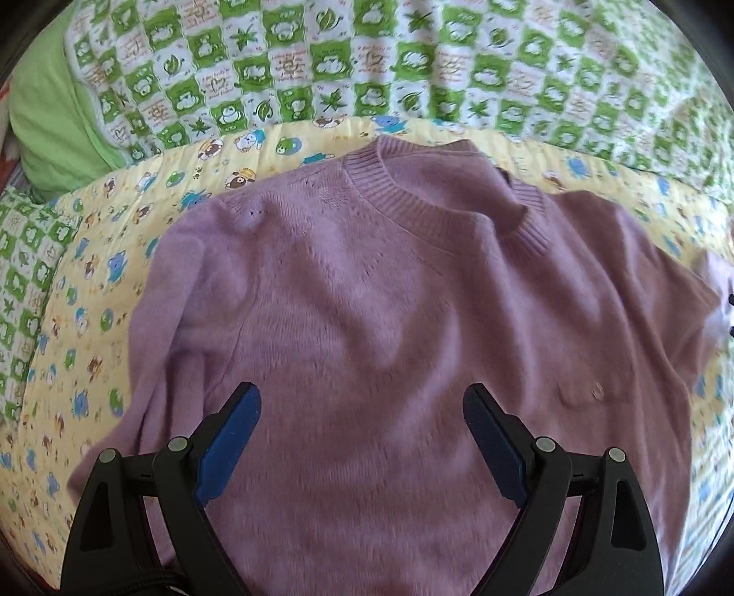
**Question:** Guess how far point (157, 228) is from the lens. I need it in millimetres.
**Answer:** 243mm

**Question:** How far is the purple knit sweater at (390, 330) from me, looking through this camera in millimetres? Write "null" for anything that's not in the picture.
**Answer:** 153mm

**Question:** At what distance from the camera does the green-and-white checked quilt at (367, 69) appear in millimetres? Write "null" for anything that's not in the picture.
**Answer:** 212mm

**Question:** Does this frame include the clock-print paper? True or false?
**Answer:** false

